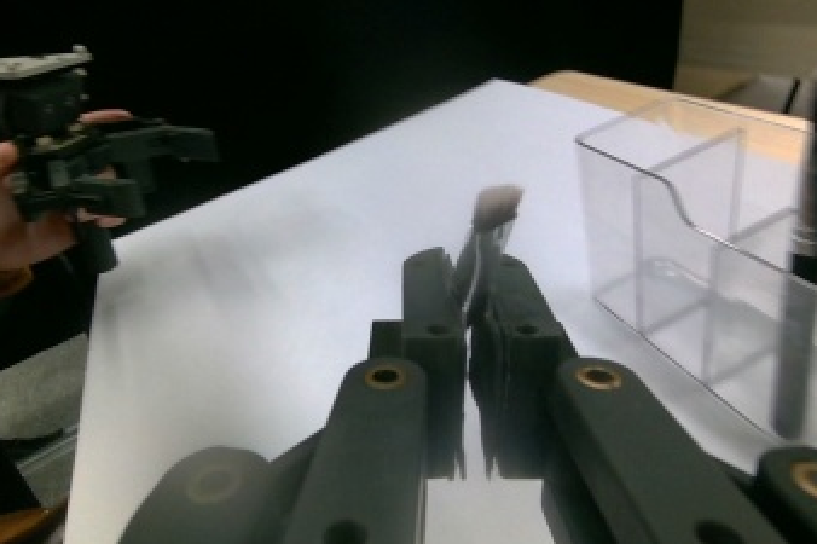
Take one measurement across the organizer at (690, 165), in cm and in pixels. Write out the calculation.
True span ≈ 11.5 cm
Opposite edges: (711, 387), (776, 124)
Span in pixels = √((776 - 711)² + (387 - 124)²) = 271 px
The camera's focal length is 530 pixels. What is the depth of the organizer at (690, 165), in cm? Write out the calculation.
Depth = focal length × true span / span in pixels = 530 × 11.5 / 271 = 22.5 cm
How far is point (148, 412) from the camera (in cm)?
32.4
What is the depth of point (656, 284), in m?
0.238
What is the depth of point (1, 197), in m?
0.355
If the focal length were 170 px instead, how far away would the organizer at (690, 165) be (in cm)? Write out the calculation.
Depth = focal length × true span / span in pixels = 170 × 11.5 / 271 = 7.2 cm
